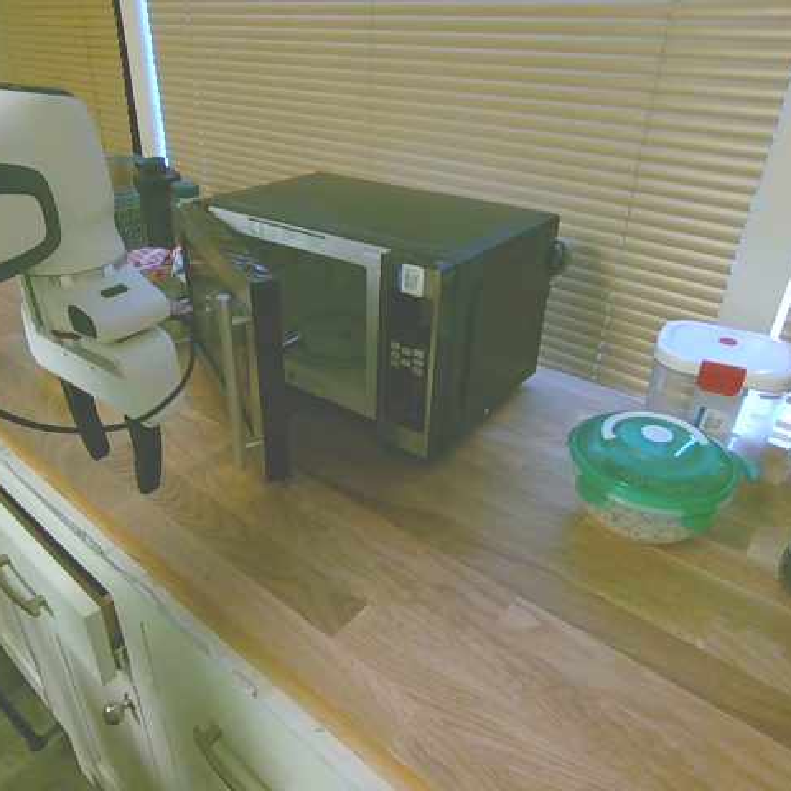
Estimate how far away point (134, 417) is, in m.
0.557
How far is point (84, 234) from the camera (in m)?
0.495
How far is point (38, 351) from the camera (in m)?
0.615
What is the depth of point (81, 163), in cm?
47.4
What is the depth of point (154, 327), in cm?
51.6
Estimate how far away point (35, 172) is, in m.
0.441
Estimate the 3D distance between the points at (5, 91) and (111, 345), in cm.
18.5
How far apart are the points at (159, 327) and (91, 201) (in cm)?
10.6
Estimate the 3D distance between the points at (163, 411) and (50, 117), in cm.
22.8
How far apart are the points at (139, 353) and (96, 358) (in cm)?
6.7
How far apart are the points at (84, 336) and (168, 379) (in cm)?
7.3
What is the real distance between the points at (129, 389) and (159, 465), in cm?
10.8
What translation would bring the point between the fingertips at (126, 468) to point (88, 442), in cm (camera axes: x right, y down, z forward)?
-4.0, -2.6, 0.6
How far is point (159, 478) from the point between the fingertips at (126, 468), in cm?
4.8
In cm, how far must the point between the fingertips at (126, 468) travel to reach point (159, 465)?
5.5
